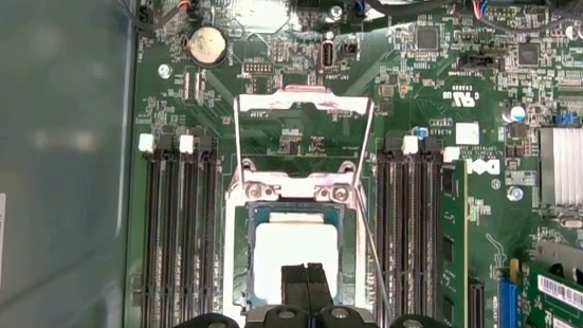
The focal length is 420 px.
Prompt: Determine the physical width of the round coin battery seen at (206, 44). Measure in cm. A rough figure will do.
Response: About 2 centimetres

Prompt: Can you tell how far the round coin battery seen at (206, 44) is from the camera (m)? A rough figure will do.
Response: About 0.23 metres

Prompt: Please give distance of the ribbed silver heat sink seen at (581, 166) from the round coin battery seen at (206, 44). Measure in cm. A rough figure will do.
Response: About 21 centimetres

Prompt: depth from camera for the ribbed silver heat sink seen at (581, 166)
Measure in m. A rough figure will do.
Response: About 0.22 metres

